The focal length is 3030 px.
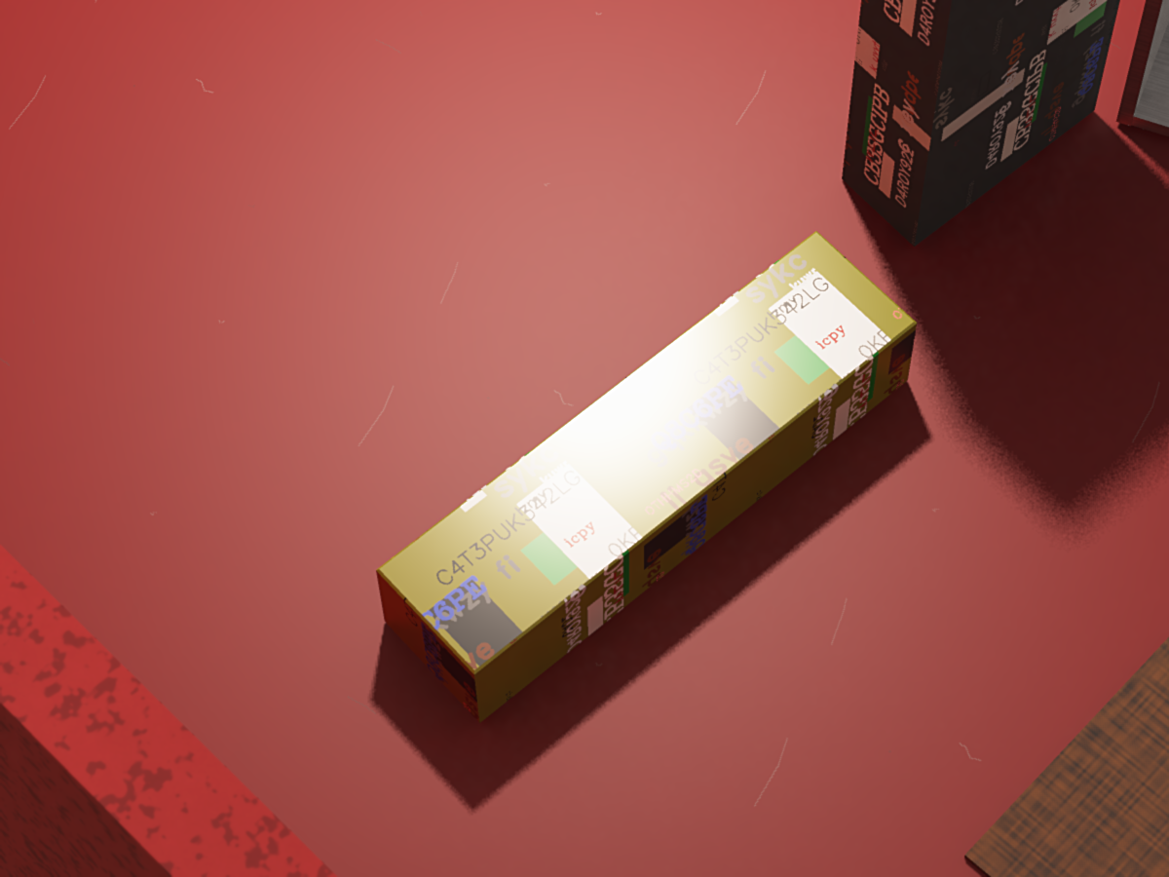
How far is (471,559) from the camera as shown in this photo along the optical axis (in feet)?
3.113

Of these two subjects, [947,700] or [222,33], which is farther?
[222,33]

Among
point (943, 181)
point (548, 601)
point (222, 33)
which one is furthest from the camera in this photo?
point (222, 33)

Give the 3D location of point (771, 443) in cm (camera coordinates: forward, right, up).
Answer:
(97.2, 6.0, -0.2)

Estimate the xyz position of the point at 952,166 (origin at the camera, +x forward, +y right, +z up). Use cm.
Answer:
(101.9, 12.4, 9.2)

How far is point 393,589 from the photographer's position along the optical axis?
94.6 centimetres

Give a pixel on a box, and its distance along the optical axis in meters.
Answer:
(645, 475), 0.963 meters

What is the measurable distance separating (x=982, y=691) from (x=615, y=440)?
14.2 cm

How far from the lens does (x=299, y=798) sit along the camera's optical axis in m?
0.953

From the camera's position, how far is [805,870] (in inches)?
36.98

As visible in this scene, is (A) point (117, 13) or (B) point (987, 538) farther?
(A) point (117, 13)

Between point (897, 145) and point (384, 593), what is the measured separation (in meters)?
0.229

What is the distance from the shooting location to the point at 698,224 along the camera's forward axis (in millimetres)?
1054

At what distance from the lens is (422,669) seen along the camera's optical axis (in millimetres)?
974

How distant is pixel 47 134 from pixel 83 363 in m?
0.096

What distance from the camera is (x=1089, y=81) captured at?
3.447 ft

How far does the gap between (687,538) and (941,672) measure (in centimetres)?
9.2

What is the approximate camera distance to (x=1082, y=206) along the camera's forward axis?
1.055m
